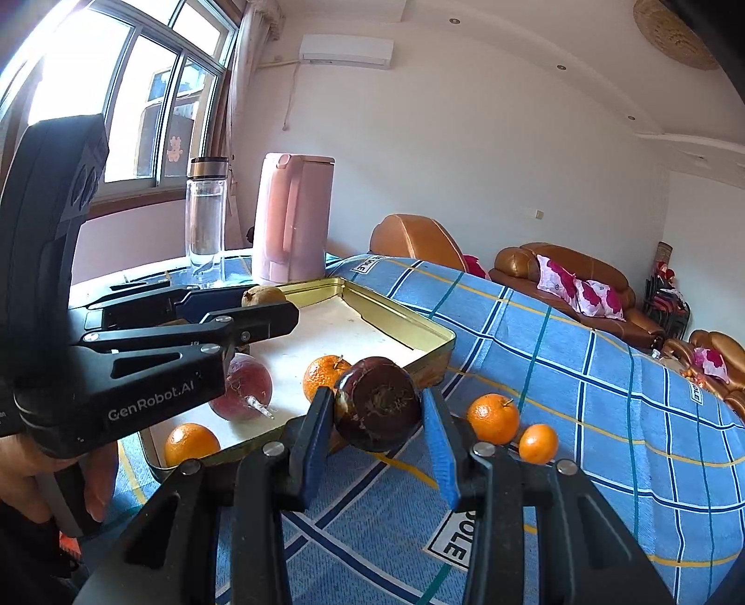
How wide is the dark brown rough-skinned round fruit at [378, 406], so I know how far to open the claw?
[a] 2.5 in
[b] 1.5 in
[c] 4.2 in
b

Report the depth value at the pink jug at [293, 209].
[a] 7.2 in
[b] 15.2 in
b

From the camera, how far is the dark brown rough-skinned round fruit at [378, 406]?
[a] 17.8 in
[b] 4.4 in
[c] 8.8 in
b

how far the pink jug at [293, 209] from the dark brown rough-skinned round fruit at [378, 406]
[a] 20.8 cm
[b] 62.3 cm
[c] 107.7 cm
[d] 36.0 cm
d

